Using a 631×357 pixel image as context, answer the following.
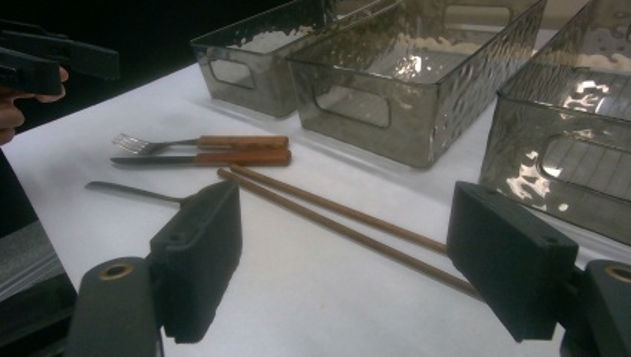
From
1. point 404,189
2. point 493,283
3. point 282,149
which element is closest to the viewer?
point 493,283

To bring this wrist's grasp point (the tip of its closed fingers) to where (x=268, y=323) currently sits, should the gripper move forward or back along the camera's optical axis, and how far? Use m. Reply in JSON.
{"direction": "forward", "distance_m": 0.074}

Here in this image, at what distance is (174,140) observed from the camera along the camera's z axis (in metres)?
0.371

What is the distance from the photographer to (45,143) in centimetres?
41.2

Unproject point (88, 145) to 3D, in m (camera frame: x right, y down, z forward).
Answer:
(-0.276, -0.041, 0.391)

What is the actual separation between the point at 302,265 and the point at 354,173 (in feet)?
0.328

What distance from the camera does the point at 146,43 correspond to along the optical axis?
40.01 inches

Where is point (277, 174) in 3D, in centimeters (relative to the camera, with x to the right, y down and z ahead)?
(-3.4, -0.3, 29.5)

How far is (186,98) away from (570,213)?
17.76 inches

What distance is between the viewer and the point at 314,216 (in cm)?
24.2

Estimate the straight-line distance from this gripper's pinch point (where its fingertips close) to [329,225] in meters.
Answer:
0.125

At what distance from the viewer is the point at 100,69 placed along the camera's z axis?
288mm

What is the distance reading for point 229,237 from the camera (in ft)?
0.276

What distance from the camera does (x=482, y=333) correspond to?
0.541 feet

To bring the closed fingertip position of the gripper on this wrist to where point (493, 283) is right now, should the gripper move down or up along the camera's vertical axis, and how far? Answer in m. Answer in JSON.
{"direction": "down", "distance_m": 0.019}

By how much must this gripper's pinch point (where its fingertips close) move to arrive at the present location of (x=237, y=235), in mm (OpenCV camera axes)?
(-30, 9, -22)

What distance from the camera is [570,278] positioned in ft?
0.216

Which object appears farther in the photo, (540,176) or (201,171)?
(201,171)

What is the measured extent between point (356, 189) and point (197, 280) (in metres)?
0.206

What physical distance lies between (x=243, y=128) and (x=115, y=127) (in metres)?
0.186

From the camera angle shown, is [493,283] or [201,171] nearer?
[493,283]

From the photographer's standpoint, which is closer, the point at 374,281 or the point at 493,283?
the point at 493,283

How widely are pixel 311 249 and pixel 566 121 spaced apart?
167 mm

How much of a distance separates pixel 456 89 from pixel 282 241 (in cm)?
17.4

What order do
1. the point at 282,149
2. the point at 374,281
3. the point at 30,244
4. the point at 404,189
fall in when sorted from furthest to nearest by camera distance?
the point at 30,244 → the point at 282,149 → the point at 404,189 → the point at 374,281

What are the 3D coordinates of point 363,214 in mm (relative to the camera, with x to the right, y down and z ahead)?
(35, 26, 236)

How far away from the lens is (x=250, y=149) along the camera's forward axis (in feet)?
1.076
